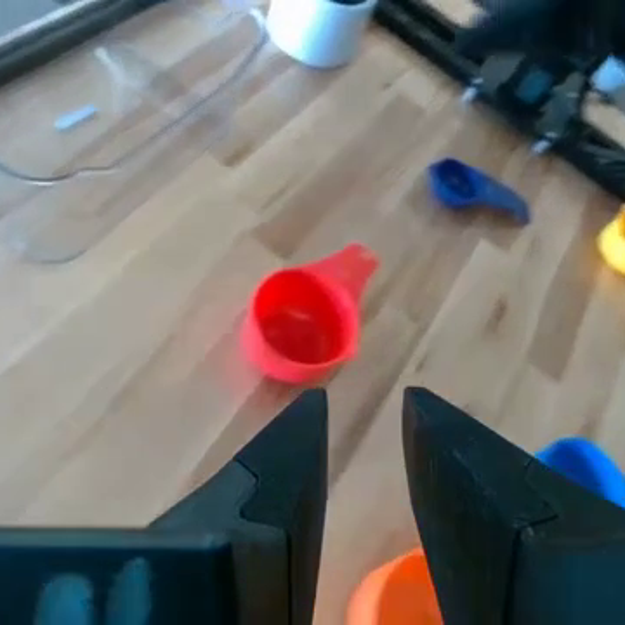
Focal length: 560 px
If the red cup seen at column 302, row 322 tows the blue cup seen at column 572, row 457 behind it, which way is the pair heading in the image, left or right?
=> left
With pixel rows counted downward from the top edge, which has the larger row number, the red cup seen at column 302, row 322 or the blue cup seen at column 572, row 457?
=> the blue cup
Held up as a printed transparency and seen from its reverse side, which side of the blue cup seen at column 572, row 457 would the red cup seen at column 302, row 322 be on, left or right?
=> right
